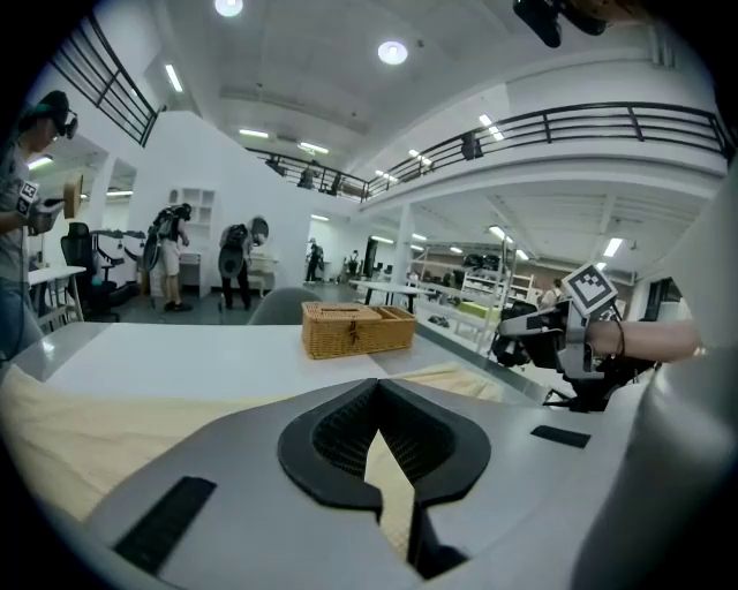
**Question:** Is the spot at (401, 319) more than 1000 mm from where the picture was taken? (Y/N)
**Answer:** N

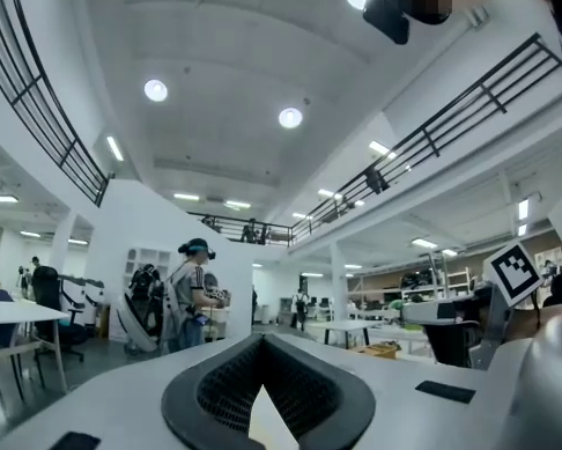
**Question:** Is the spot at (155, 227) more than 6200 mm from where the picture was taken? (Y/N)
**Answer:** N

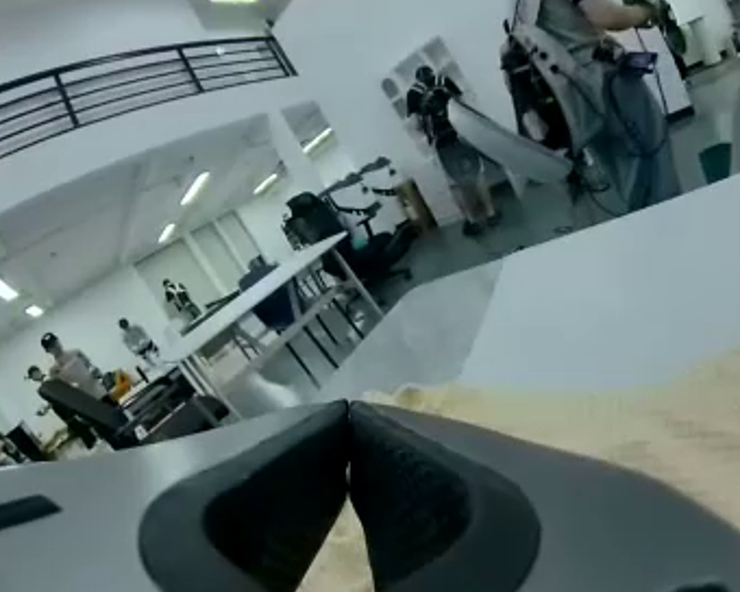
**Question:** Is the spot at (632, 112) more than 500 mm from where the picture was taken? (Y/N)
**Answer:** Y

